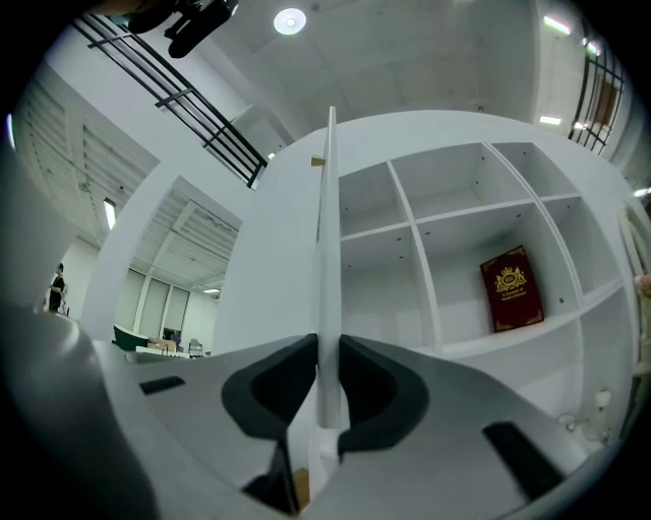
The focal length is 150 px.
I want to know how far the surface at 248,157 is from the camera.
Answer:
200.9 centimeters
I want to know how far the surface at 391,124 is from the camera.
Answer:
106.2 centimeters
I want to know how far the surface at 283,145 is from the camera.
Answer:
331.7 centimeters
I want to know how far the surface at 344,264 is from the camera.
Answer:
59.6 centimeters
